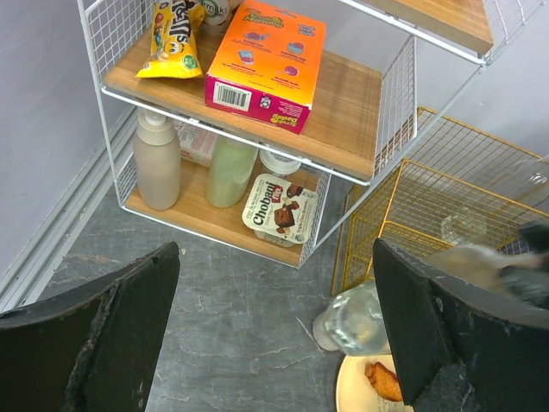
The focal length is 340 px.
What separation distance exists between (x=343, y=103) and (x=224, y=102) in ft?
0.496

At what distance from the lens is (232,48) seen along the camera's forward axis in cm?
33.8

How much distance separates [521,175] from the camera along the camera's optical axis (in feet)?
1.607

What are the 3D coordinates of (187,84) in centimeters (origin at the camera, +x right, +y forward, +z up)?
(-9.1, 35.5, 12.7)

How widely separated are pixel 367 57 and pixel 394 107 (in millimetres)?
248

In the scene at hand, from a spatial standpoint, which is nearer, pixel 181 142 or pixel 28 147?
pixel 28 147

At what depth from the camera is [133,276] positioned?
104 millimetres

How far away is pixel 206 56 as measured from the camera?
38.3 cm

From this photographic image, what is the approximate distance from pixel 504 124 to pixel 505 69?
118mm

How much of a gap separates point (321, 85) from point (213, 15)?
0.484 ft

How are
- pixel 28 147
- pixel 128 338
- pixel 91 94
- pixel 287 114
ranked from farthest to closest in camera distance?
pixel 91 94 > pixel 28 147 > pixel 287 114 > pixel 128 338

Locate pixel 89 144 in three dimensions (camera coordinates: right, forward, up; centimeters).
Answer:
(-31.8, 58.2, 10.5)

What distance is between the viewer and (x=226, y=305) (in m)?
0.500

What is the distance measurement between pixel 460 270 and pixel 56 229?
0.546 metres

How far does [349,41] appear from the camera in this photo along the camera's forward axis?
0.566 metres

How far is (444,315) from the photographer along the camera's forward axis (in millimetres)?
84

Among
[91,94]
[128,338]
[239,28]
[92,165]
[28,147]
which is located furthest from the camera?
[92,165]

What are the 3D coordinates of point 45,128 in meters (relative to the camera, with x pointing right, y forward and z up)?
(-0.312, 0.461, 0.106)

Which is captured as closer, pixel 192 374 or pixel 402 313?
pixel 402 313

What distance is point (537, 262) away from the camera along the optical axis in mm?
174

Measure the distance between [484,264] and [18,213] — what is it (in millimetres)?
553

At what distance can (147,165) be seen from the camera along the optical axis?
0.446 metres

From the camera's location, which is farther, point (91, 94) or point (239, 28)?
point (91, 94)
